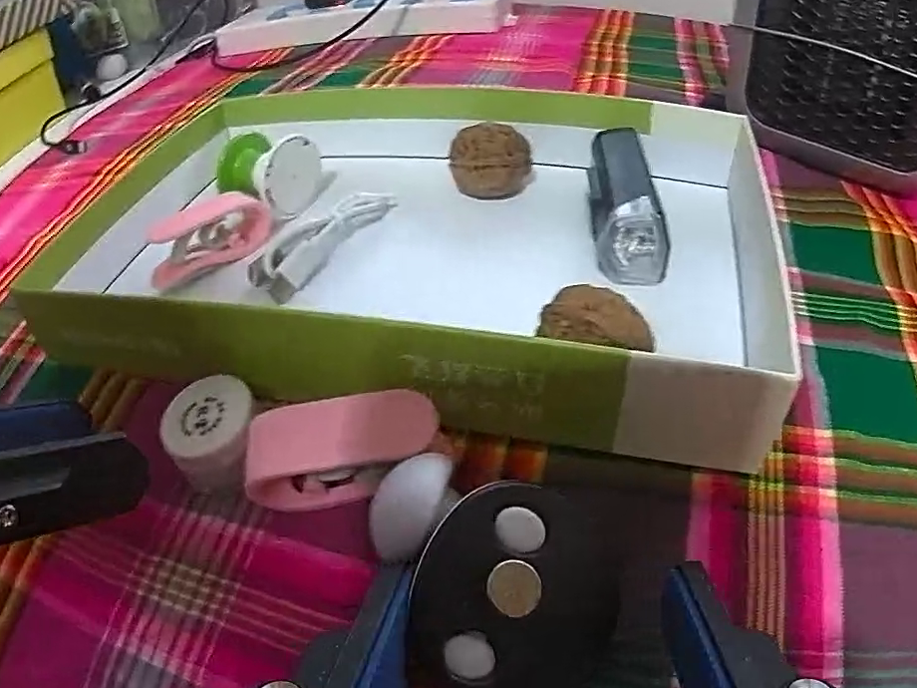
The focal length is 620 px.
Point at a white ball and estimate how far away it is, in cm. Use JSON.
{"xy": [409, 503], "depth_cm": 11.7}
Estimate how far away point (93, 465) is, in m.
0.11
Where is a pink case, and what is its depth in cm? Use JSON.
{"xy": [341, 446], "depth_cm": 12.6}
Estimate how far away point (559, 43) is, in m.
0.37
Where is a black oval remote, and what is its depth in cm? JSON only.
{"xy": [511, 616], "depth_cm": 10.6}
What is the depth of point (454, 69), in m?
0.33
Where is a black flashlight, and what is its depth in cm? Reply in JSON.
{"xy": [627, 213], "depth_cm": 17.2}
